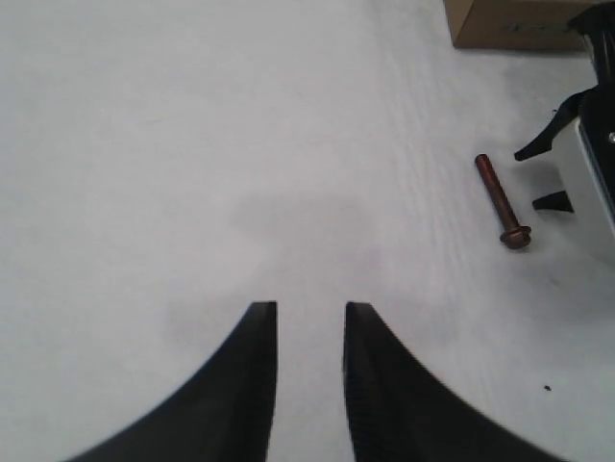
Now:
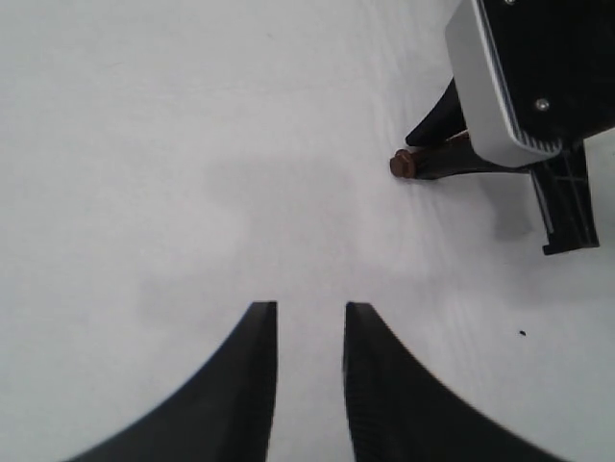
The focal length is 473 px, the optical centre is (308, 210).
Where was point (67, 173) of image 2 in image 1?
[110, 221]
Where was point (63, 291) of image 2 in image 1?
[101, 333]
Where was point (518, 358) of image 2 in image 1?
[545, 414]
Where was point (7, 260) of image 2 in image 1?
[50, 302]
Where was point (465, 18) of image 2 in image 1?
moved
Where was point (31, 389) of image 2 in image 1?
[67, 429]
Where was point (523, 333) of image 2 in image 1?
[548, 388]
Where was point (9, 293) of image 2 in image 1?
[51, 334]
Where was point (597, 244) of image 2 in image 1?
moved
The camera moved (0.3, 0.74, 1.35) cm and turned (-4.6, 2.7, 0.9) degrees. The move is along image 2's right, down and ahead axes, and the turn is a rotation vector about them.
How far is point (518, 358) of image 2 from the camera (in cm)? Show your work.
Match in image 1: (545, 414)
Lens distortion: small
With the camera's turn undone = (545, 414) rotated by (4.6, -2.7, -0.9) degrees = (514, 363)
Shift in y = 363 - 358 = 5 px, too small to triangulate
Depth ≈ 29.7 cm
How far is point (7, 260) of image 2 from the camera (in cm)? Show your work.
Match in image 1: (50, 302)
Lens distortion: small
With the camera's turn undone = (50, 302) rotated by (4.6, -2.7, -0.9) degrees = (25, 269)
Shift in x = 25 - 7 = 18 px
Pixels from centre = 25 - 308 = -283 px
Depth = (focal length * move right - pixels from centre * move ahead) / shift = (473 * 0.3 - (-283) * 1.35) / 18 = (141.9 - (-382.05)) / 18 = 523.95 / 18 = 29.1 cm
